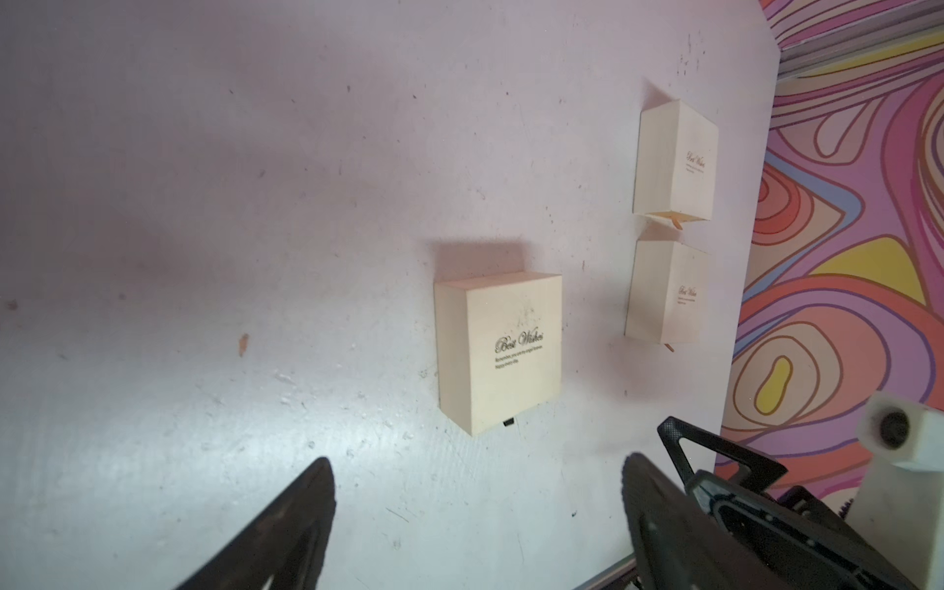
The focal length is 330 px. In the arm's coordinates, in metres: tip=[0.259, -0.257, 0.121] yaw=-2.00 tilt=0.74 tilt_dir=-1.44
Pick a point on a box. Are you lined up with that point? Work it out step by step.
Box: at (499, 333)
Where the gripper would land if lowered straight down: (354, 372)
Offset right in the picture ≈ 0.073 m
Offset up in the picture ≈ 0.017 m
Picture right, in the arm's axes = (cos(yaw), sin(yaw)) = (cos(-2.00), sin(-2.00)) = (-0.416, -0.909)
Picture up, in the arm's axes = (-sin(yaw), cos(yaw)) = (0.909, -0.416)
Move = offset right × picture right + offset up × picture up = 0.073 × (-0.416, -0.909) + 0.017 × (0.909, -0.416) = (-0.015, -0.073) m
Goal = tip + move = (0.259, -0.257) + (-0.015, -0.073) = (0.244, -0.330) m
Length of the move = √((-0.015)² + (-0.073)²) = 0.075 m
Lined up (within 0.02 m)? 0.075 ≥ 0.02, so no
